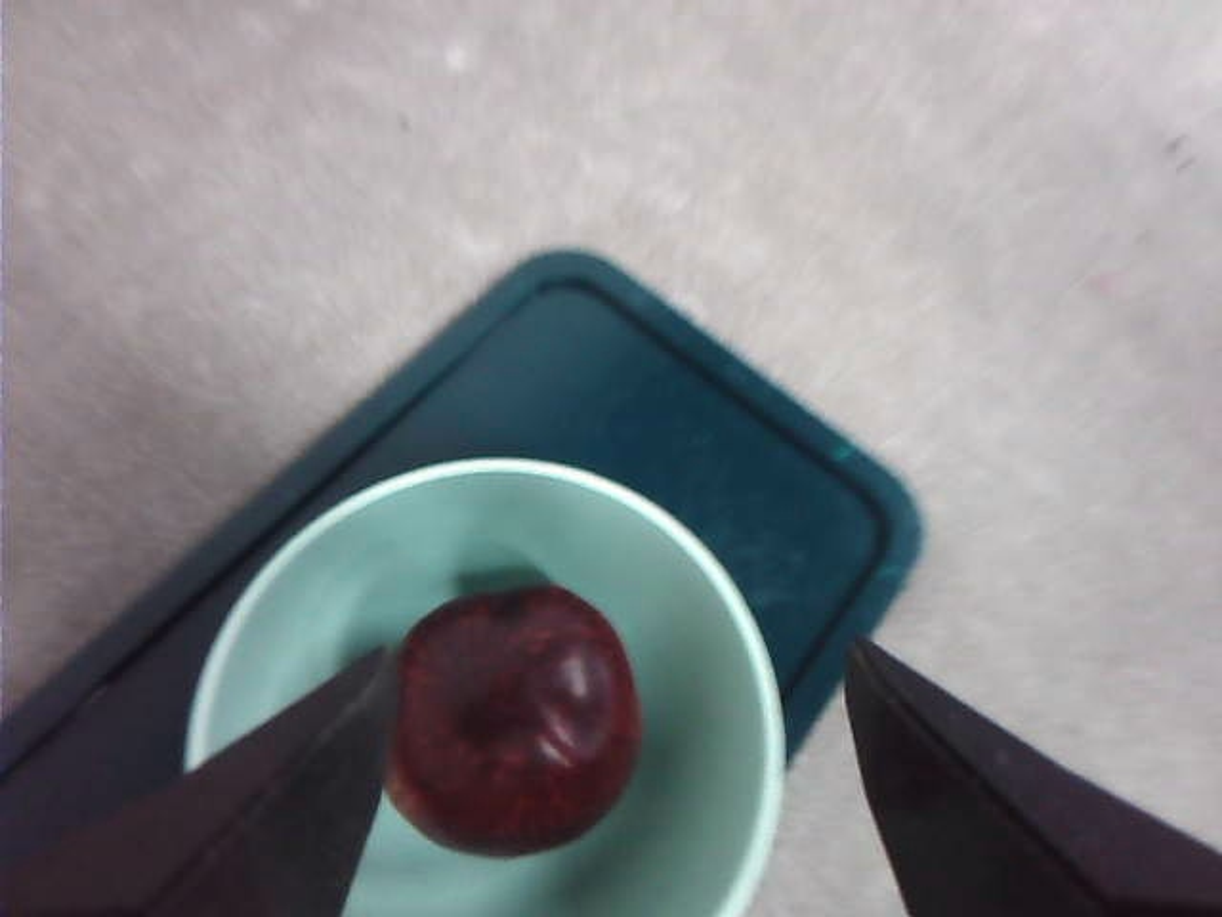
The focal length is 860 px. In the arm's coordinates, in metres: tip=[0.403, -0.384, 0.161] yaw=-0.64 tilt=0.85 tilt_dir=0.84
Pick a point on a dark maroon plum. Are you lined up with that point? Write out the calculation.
Dark maroon plum: pixel (512, 717)
Spot straight below the gripper: (598, 758)
Error right in the image ≈ -0.018 m
Error up in the image ≈ 0.006 m
Image right, in the arm's axes = (cos(yaw), sin(yaw)) = (cos(-0.64), sin(-0.64)) = (0.802, -0.597)
Image up, in the arm's axes = (-sin(yaw), cos(yaw)) = (0.597, 0.802)
Move = error right * image right + error up * image up = -0.018 * (0.802, -0.597) + 0.006 * (0.597, 0.802) = (-0.011, 0.016) m
New position = tip + move = (0.403, -0.384) + (-0.011, 0.016) = (0.392, -0.368) m
Distance to move = sqrt((-0.011)^2 + 0.016^2) = 0.019 m
Lined up (within 0.02 m)? 0.019 < 0.02, so yes
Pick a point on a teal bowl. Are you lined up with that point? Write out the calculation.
Teal bowl: pixel (711, 633)
Spot straight below the gripper: (598, 758)
Error right in the image ≈ 0.027 m
Error up in the image ≈ 0.029 m
Image right, in the arm's axes = (cos(yaw), sin(yaw)) = (cos(-0.64), sin(-0.64)) = (0.802, -0.597)
Image up, in the arm's axes = (-sin(yaw), cos(yaw)) = (0.597, 0.802)
Move = error right * image right + error up * image up = 0.027 * (0.802, -0.597) + 0.029 * (0.597, 0.802) = (0.039, 0.007) m
New position = tip + move = (0.403, -0.384) + (0.039, 0.007) = (0.442, -0.377) m
Distance to move = sqrt(0.039^2 + 0.007^2) = 0.040 m
Lined up (within 0.02 m)? 0.040 >= 0.02, so no
